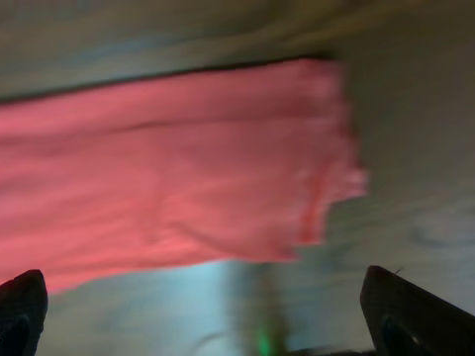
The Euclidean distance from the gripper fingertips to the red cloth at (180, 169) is 14.3 cm.
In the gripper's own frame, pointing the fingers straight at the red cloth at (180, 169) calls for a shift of 1.6 cm to the left and 2.0 cm down.
